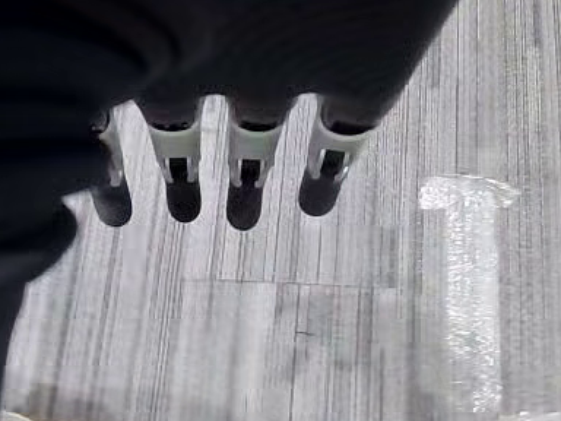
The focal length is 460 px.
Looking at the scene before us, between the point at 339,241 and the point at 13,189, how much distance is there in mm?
614

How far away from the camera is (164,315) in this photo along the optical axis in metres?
0.664

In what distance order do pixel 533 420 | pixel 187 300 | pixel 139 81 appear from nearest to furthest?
pixel 139 81 → pixel 533 420 → pixel 187 300

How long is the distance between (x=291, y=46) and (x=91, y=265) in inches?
27.56

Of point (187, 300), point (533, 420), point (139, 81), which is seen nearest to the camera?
point (139, 81)

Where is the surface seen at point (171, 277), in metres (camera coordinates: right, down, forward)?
(-0.164, 0.100, 0.680)

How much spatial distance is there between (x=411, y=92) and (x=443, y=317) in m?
0.309

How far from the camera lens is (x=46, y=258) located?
0.069 metres

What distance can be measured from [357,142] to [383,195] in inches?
20.71

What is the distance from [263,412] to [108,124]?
55.0 cm

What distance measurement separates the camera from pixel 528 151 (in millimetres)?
651

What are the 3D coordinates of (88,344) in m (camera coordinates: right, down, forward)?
(-0.300, 0.209, 0.668)

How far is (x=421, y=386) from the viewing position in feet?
1.935

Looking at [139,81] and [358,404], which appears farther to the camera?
[358,404]

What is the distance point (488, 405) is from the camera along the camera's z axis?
22.49 inches

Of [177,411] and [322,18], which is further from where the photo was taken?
[177,411]

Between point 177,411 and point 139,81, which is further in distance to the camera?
point 177,411

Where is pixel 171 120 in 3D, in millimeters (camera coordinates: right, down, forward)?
(-28, -23, 119)

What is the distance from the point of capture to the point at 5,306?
0.220 ft

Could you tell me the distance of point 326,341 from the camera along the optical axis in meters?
0.625

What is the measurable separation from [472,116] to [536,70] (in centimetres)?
9.0

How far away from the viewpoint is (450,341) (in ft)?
1.965

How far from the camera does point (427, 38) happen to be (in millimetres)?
96
